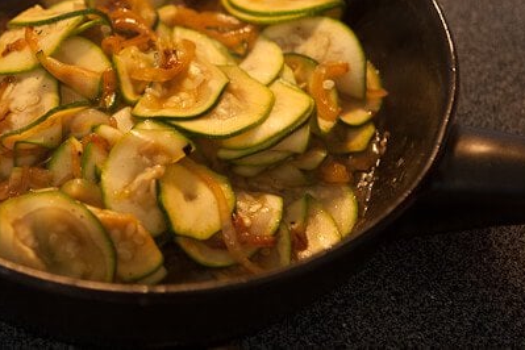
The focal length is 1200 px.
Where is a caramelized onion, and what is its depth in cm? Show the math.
Pixel: (224, 219)
Edge pixels: (188, 159), (250, 271)
Span in the image = √((250 − 188)² + (271 − 159)²) = 128 px
Actual span ≈ 5.6 cm
Depth = focal length × actual span ÷ span in the image = 1200 × 5.6 ÷ 128 = 52.5 cm
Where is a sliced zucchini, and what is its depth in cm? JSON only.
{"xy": [53, 236], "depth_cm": 50.9}
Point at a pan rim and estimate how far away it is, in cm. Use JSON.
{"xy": [100, 286], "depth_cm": 45.6}
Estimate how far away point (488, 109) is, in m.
0.655
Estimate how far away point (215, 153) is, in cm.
56.4
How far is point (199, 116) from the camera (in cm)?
56.1
